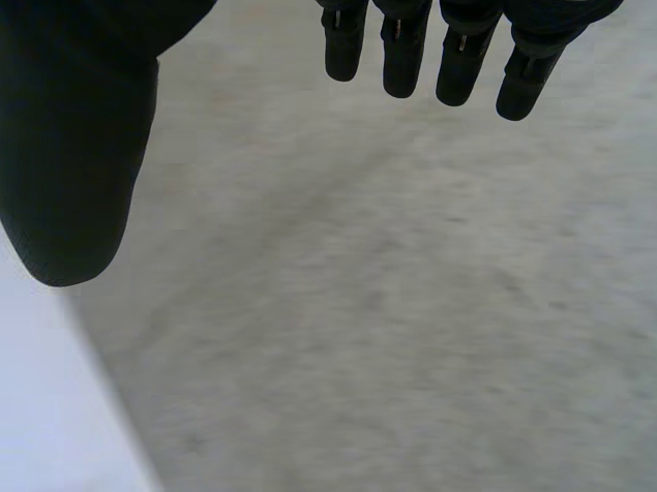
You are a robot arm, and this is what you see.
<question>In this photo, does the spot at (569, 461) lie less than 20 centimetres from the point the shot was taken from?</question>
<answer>No.</answer>
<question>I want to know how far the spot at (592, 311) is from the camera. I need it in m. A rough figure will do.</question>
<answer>About 0.57 metres.</answer>
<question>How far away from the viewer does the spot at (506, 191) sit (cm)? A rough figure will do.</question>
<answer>About 64 centimetres.</answer>
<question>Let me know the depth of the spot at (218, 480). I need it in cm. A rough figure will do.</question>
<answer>About 55 centimetres.</answer>
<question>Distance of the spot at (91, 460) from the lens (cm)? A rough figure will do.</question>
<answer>About 47 centimetres.</answer>
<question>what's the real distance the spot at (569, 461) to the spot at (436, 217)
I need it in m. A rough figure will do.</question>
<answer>About 0.37 metres.</answer>
